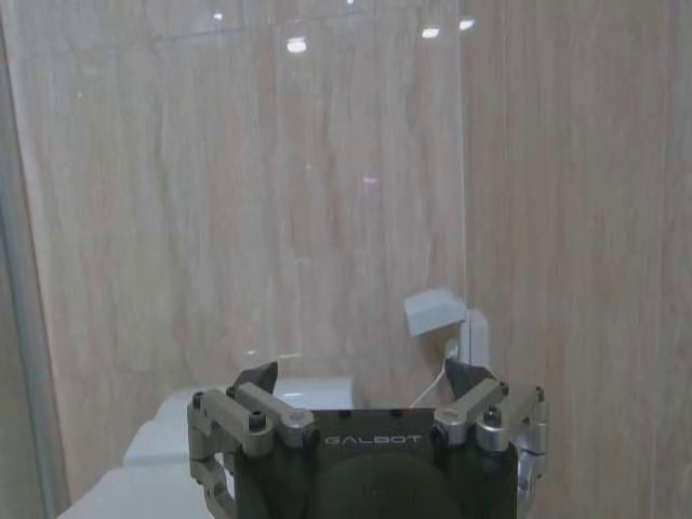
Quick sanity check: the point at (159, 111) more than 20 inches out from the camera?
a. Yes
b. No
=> a
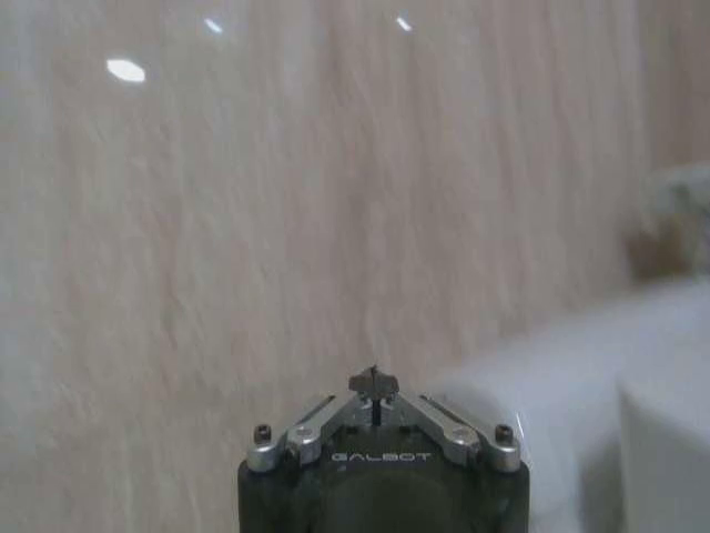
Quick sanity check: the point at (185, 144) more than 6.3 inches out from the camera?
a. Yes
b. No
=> a
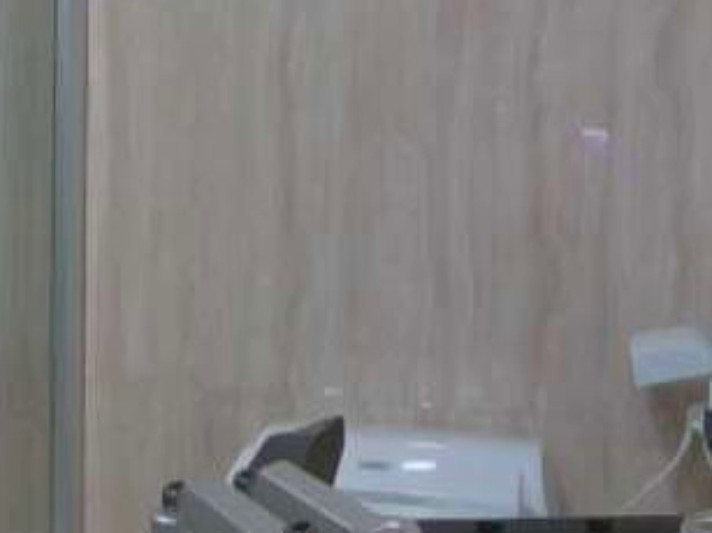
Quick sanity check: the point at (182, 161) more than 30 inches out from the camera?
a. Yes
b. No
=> a
